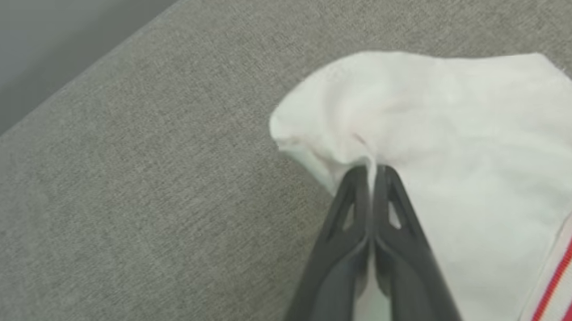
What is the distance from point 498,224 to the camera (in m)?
0.14

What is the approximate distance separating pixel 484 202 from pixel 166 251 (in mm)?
129

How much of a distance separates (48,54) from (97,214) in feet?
1.11

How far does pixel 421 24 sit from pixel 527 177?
8.1 cm

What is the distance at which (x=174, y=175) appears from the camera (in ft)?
0.59

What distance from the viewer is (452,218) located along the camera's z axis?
0.449 feet

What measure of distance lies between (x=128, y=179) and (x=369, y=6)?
0.13m

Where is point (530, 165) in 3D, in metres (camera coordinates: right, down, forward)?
(0.093, 0.002, 0.137)

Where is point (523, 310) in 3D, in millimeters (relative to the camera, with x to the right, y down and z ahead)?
(85, 55, 130)

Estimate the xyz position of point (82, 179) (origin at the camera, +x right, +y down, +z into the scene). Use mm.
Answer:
(-90, 8, 192)

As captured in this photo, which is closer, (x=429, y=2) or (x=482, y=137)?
(x=482, y=137)

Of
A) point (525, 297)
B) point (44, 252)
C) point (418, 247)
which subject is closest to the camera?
point (418, 247)

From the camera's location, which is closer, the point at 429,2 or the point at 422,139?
the point at 422,139

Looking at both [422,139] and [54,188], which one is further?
[54,188]

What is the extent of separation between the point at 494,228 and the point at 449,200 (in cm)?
2.0

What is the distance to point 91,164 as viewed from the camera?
193mm

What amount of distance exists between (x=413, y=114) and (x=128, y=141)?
0.13 meters

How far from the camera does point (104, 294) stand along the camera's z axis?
0.574 ft

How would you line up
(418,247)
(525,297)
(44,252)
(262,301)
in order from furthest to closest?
(44,252) → (262,301) → (525,297) → (418,247)

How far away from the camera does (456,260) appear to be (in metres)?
0.13

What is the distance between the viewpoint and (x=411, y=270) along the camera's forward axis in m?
0.07

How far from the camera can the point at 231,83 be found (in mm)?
184

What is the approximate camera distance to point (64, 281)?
0.595 feet
